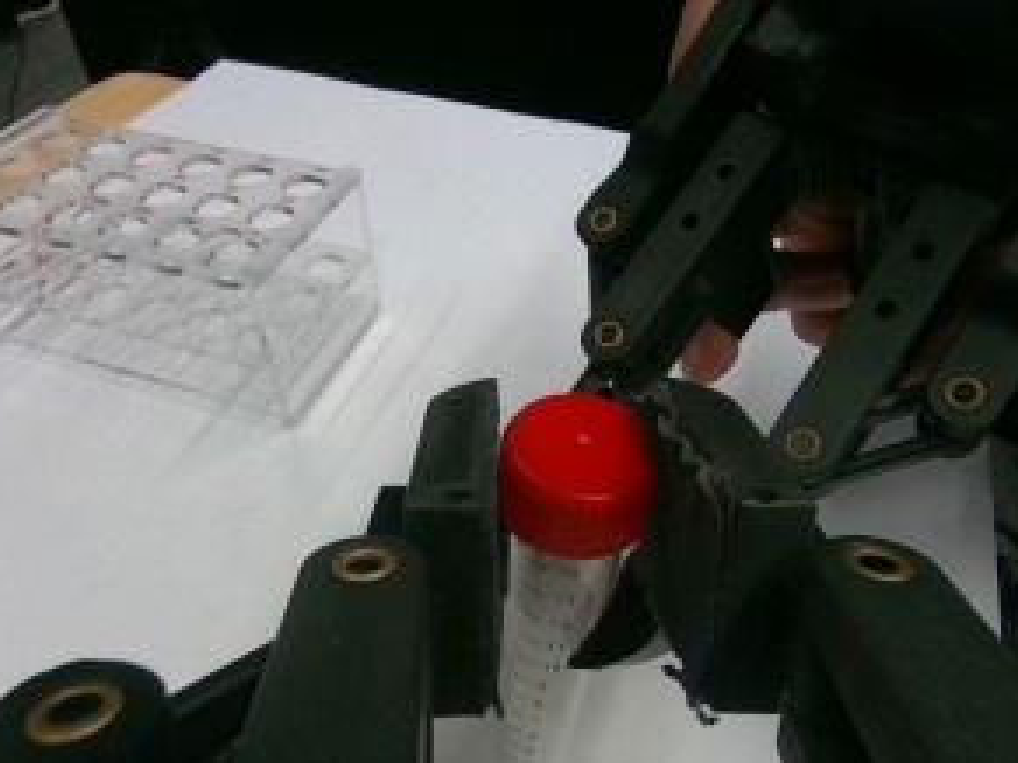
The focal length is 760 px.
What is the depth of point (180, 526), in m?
0.27
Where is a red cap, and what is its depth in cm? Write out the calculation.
Position in the image: (571, 463)
Edge pixels: (575, 393), (575, 558)
Apparent span = 558 - 393 = 165 px
Physical span ≈ 2.1 cm
Depth = focal length · physical span / apparent span = 760 · 2.1 / 165 = 9.7 cm
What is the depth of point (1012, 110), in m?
0.11
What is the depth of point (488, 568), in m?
0.08
